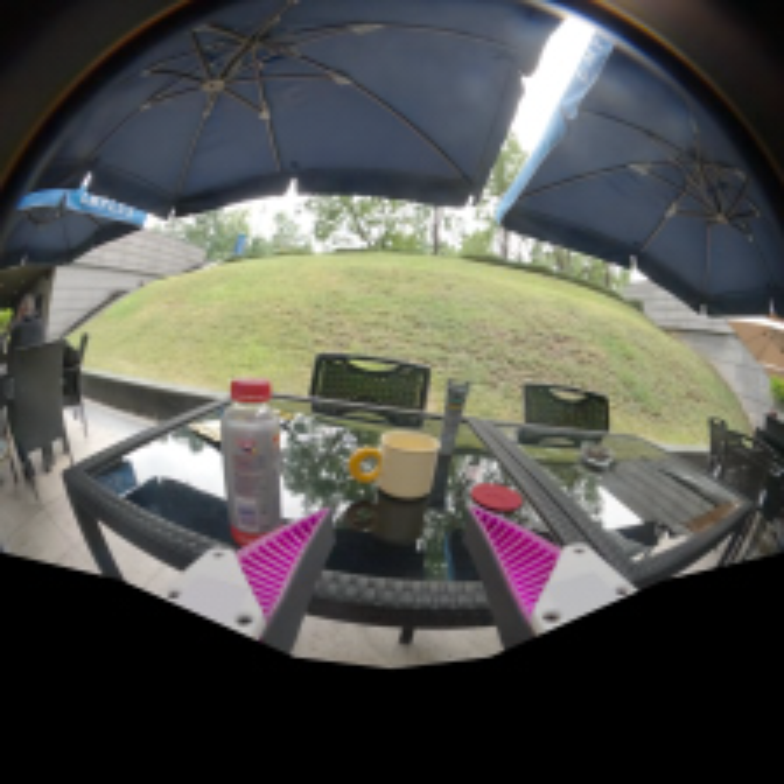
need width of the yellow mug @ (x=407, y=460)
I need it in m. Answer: 0.11 meters.
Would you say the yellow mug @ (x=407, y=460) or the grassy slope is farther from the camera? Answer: The grassy slope.
